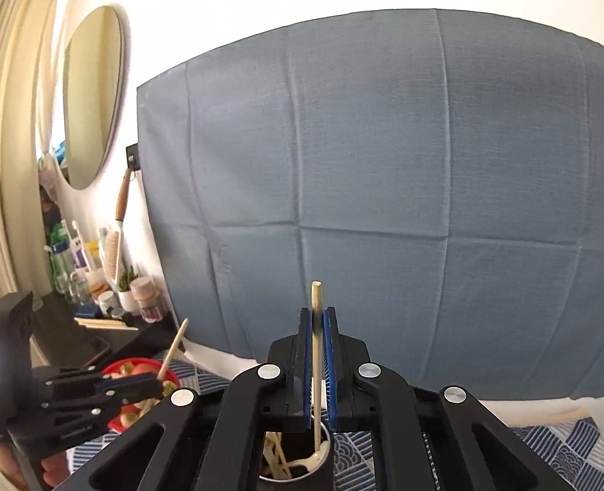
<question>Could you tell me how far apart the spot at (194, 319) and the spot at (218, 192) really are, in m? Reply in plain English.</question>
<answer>About 0.326m.</answer>
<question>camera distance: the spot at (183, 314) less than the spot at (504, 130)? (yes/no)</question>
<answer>No</answer>
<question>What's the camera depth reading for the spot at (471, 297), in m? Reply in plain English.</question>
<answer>0.328m.</answer>
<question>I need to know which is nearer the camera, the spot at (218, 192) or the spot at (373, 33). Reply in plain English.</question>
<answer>The spot at (373, 33), it seems.</answer>
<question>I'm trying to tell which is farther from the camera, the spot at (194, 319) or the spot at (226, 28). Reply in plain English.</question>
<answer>The spot at (194, 319) is more distant.</answer>
